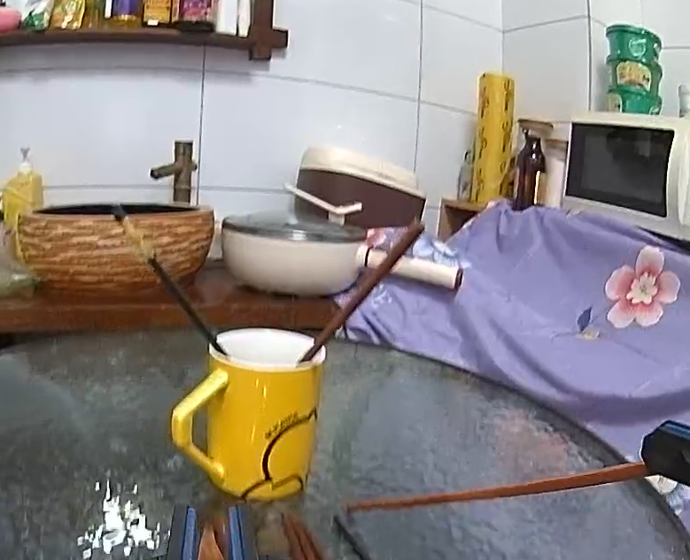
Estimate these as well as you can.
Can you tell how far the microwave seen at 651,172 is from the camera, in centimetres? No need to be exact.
102 centimetres
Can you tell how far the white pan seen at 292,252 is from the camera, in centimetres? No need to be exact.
95 centimetres
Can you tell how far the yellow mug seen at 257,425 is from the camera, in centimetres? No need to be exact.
36 centimetres
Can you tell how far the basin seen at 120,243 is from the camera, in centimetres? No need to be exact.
85 centimetres
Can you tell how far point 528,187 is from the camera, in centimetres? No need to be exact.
130 centimetres
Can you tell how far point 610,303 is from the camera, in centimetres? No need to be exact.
97 centimetres
